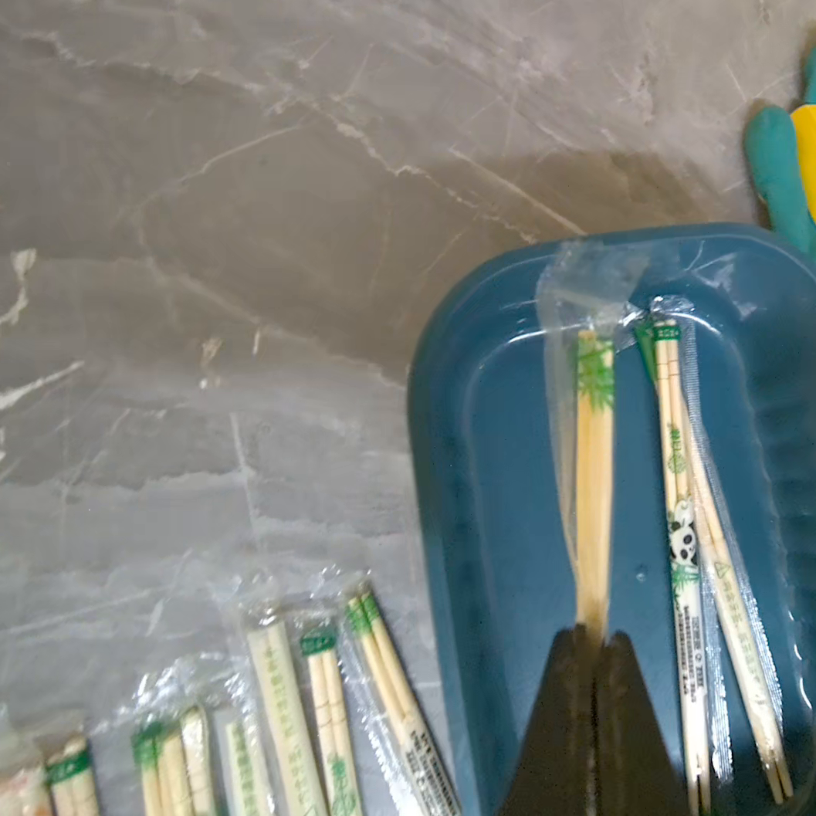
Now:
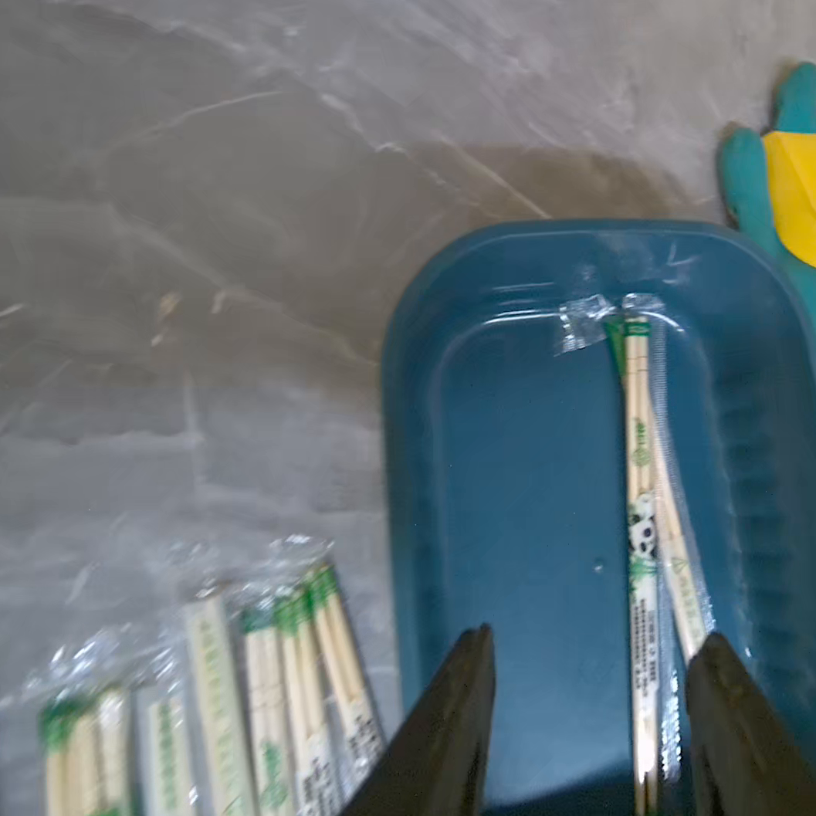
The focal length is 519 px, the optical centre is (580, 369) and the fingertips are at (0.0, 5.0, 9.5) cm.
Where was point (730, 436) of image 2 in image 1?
[769, 436]
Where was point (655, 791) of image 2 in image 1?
[708, 794]
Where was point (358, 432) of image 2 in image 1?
[396, 457]
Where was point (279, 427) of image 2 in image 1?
[322, 458]
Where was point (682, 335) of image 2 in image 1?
[713, 334]
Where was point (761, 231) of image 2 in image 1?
[794, 216]
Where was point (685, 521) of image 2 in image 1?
[725, 524]
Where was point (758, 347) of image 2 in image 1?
[794, 346]
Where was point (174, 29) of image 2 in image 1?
[193, 77]
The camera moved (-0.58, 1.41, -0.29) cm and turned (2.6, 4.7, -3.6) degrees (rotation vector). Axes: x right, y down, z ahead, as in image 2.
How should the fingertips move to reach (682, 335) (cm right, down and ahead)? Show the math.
In image 1: (713, 334)
Lens distortion: small
Corrected for the turn = (713, 334) rotated by (-2.6, -4.7, 3.6) degrees = (669, 365)
Disparity in y = 365 - 335 = 30 px
Pixels from centre = 365 - 369 = -4 px
Depth = (focal length × move down - pixels from centre × move ahead) / disparity = (519 × 1.41 - (-4) × (-0.29)) / 30 = (731.79 - 1.16) / 30 = 730.63 / 30 = 24.4 cm
Right of the camera = (x - centre x) × depth / focal length = (682 - 580) × 24.4 / 519 = 4.8 cm
Down from the camera = (y - centre y) × depth / focal length = (335 - 369) × 24.4 / 519 = -1.6 cm
Offset = (right, down, depth) - fingertips = (4.8, -1.6, 24.4) - (0.0, 5.0, 9.5) = (4.8, -6.6, 14.9) cm
Is that point where the fingertips would close? no
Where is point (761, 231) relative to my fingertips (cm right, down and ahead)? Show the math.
In image 1: (794, 216)
Lens distortion: small
Corrected for the turn = (794, 216) rotated by (-2.6, -4.7, 3.6) degrees = (752, 257)
Disparity in y = 257 - 231 = 26 px
Pixels from centre = 257 - 369 = -112 px
Depth = (focal length × move down - pixels from centre × move ahead) / disparity = (519 × 1.41 - (-112) × (-0.29)) / 26 = (731.79 - 32.48) / 26 = 699.31 / 26 = 26.9 cm
Right of the camera ≈ 9.4 cm
Down from the camera ≈ -6.7 cm
Offset = (right, down, depth) - fingertips = (9.4, -6.7, 26.9) - (0.0, 5.0, 9.5) = (9.4, -11.7, 17.4) cm
Is that point where the fingertips would close? no
